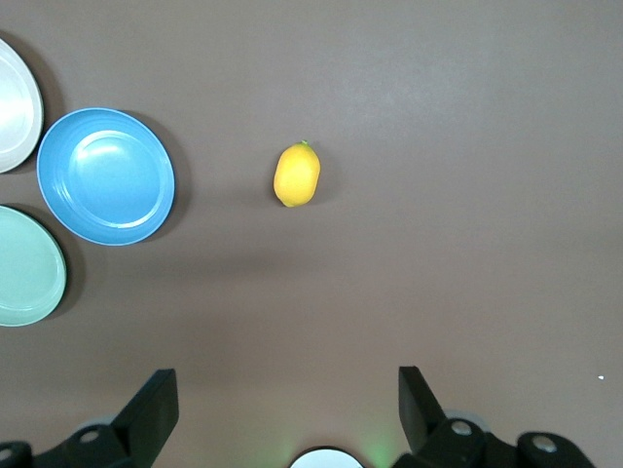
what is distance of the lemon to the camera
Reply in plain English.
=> Maybe 49.9cm.
